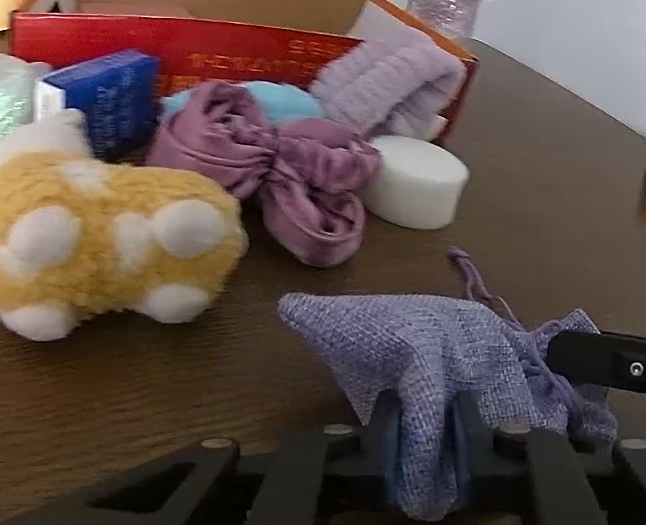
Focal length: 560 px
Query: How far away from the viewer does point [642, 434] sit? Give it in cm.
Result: 19.7 centimeters
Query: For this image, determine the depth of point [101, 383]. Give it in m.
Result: 0.174 meters
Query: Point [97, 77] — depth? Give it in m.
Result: 0.250 meters
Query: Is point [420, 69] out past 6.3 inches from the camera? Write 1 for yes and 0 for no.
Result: 1
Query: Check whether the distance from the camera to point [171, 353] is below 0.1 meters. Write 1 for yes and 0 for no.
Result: 0
